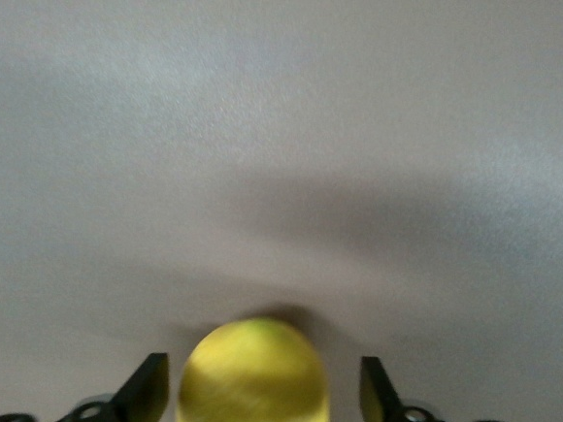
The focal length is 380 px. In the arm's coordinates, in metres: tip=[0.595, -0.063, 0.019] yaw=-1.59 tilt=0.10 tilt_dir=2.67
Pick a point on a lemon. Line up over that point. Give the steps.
Lemon: at (253, 393)
Where the gripper would land: (264, 379)
Gap right in the picture ≈ 0.000 m
Gap up in the picture ≈ 0.012 m (measured parallel to the ground, though from here the point appears below the landing spot)
Picture right, in the arm's axes = (cos(yaw), sin(yaw)) = (cos(-1.59), sin(-1.59)) = (-0.019, -1.000)
Picture up, in the arm's axes = (-sin(yaw), cos(yaw)) = (1.000, -0.019)
Move = gap right × picture right + gap up × picture up = 0.000 × (-0.019, -1.000) + 0.012 × (1.000, -0.019) = (0.012, 0.000) m
New position = tip + move = (0.595, -0.063) + (0.012, 0.000) = (0.607, -0.063) m
Length of the move = √(0.012² + 0.000²) = 0.012 m
Lined up before moving (within 0.02 m)? 0.012 < 0.02, so yes
